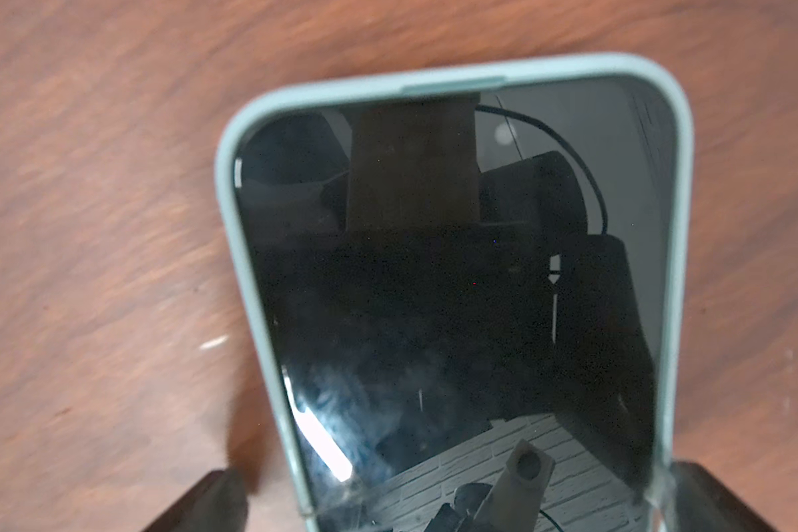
**Question:** Measure how far the phone at [456, 213] is from the gripper's fingertips. Round it. Reply in plain English.
**Answer:** My estimate: 0.05 m.

